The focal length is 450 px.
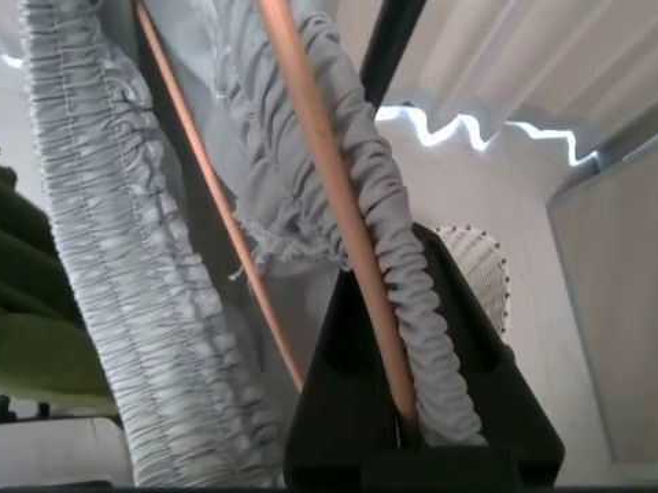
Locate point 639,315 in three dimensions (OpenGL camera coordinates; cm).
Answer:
(82.4, -18.4, -110.7)

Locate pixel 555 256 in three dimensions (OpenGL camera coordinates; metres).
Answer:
(0.736, -0.033, -1.379)

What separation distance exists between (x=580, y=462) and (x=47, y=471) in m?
1.23

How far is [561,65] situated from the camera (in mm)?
1212

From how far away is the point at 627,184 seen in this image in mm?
1179

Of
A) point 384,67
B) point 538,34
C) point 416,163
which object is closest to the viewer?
point 384,67

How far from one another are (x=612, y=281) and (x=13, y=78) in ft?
5.70

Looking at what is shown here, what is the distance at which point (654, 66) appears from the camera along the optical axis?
3.976ft

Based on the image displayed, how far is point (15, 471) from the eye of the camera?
0.69 meters

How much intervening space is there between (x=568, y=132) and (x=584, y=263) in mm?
516

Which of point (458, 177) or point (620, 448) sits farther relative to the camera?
point (458, 177)

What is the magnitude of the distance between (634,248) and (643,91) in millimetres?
544

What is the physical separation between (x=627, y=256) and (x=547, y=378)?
1.332 feet

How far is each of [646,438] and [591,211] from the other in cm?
64.2

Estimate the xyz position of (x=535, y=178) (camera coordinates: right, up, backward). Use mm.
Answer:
(713, 235, -1474)

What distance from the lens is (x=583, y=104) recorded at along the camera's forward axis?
1.38 m

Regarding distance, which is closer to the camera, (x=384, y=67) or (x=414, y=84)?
(x=384, y=67)

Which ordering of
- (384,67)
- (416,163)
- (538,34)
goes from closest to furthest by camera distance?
(384,67) → (538,34) → (416,163)

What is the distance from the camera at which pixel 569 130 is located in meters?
1.50

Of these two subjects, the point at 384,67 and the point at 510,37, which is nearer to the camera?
the point at 384,67

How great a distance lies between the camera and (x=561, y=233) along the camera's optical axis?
139.4 cm

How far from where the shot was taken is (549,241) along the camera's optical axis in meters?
1.39

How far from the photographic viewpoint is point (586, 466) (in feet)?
3.74
